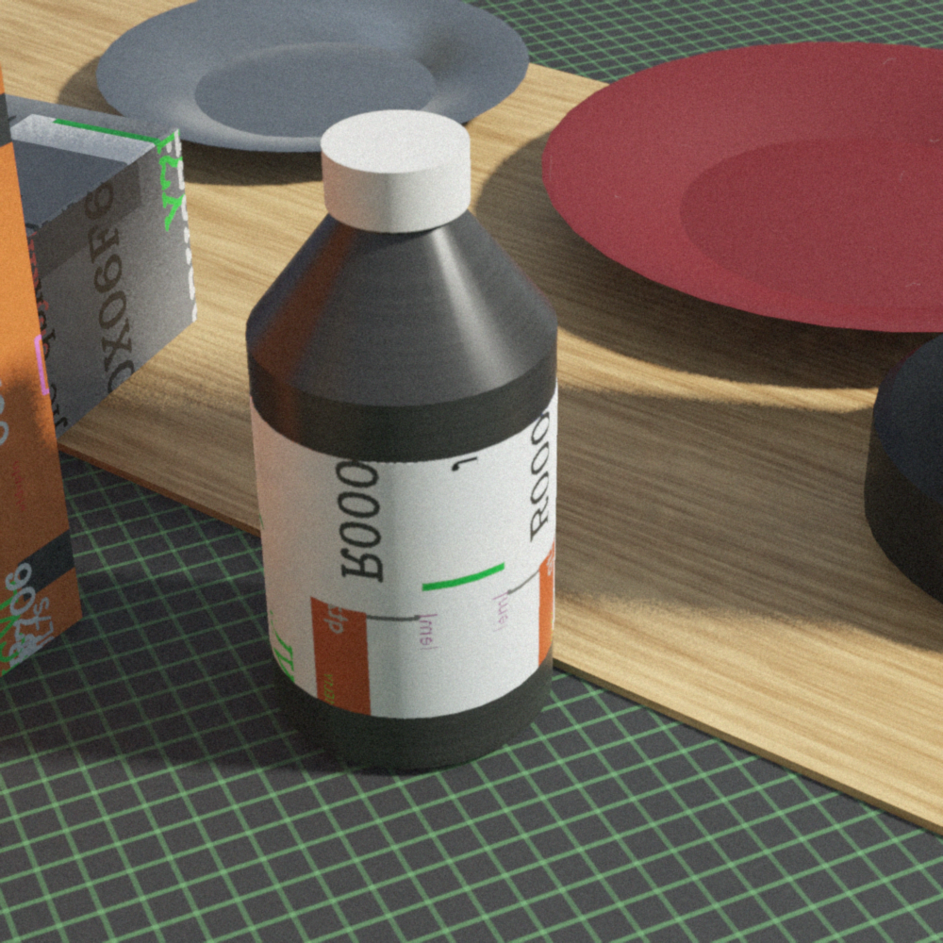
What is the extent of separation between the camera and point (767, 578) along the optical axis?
51.9cm

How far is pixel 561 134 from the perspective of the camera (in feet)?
2.27

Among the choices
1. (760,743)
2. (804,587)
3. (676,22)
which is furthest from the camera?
(676,22)

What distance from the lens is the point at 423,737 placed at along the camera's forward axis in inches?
17.94

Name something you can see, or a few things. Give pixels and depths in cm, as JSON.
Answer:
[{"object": "plate", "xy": [307, 67], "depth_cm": 78.9}]

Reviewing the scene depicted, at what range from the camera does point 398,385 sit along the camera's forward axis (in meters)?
0.41

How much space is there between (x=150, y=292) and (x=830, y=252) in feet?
0.72

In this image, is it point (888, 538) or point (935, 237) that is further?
point (935, 237)

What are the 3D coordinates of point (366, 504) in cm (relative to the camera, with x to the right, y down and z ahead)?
(-2.2, 0.7, 42.1)

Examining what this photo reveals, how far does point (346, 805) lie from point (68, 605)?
97 millimetres

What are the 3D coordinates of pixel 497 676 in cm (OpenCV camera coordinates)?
(0.6, 4.6, 45.4)

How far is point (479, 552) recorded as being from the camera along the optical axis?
432 millimetres

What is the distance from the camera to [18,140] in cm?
58.9

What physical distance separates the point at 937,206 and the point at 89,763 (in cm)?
36.2

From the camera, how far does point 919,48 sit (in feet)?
2.47

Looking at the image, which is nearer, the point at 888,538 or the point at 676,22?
the point at 888,538

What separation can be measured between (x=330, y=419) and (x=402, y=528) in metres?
0.03

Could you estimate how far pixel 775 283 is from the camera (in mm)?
640
